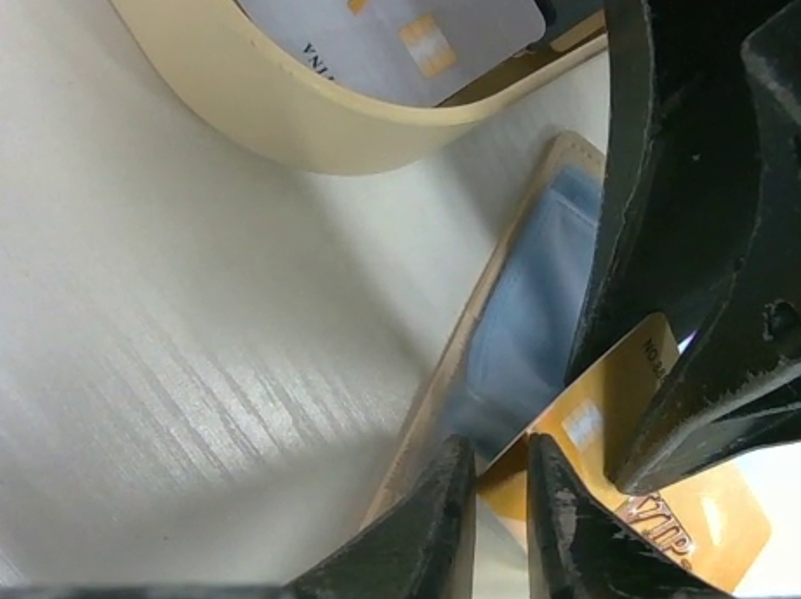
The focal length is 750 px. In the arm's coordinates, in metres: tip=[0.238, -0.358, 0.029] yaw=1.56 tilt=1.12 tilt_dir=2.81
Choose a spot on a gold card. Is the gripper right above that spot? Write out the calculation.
Gold card: pixel (701, 520)
Spot straight below the gripper: (450, 454)
Offset right in the image ~ 0.057 m
Offset up in the image ~ -0.015 m
Image right, in the arm's axes = (cos(yaw), sin(yaw)) = (cos(1.56), sin(1.56)) = (0.011, 1.000)
Image up, in the arm's axes = (-sin(yaw), cos(yaw)) = (-1.000, 0.011)
Move = offset right * image right + offset up * image up = 0.057 * (0.011, 1.000) + (-0.015) * (-1.000, 0.011) = (0.016, 0.057) m
New position = tip + move = (0.238, -0.358) + (0.016, 0.057) = (0.254, -0.301) m
Length of the move = sqrt(0.016**2 + 0.057**2) = 0.059 m
Lined up (within 0.02 m)? 0.059 >= 0.02, so no
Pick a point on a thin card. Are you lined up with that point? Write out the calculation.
Thin card: pixel (398, 13)
Spot straight below the gripper: (450, 454)
Offset right in the image ~ -0.023 m
Offset up in the image ~ 0.089 m
Image right, in the arm's axes = (cos(yaw), sin(yaw)) = (cos(1.56), sin(1.56)) = (0.011, 1.000)
Image up, in the arm's axes = (-sin(yaw), cos(yaw)) = (-1.000, 0.011)
Move = offset right * image right + offset up * image up = -0.023 * (0.011, 1.000) + 0.089 * (-1.000, 0.011) = (-0.089, -0.022) m
New position = tip + move = (0.238, -0.358) + (-0.089, -0.022) = (0.149, -0.380) m
Length of the move = sqrt((-0.089)**2 + (-0.022)**2) = 0.092 m
Lined up (within 0.02 m)? 0.092 >= 0.02, so no
